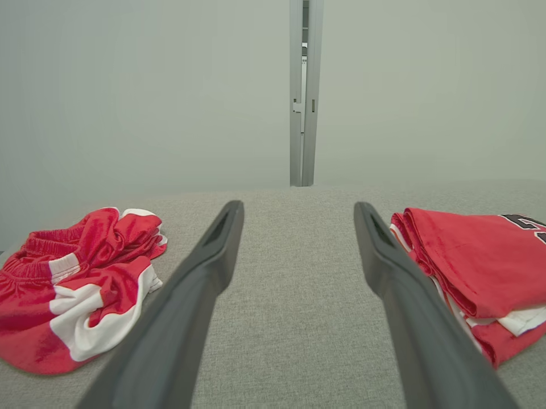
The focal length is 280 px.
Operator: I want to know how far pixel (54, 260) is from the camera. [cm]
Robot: 26.7
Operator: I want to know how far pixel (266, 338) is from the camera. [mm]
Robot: 249
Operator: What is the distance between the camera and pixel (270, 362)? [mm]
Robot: 233
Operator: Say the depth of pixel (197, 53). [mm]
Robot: 692
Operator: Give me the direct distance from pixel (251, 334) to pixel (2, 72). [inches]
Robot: 35.4
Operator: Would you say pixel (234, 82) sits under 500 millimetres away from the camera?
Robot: no
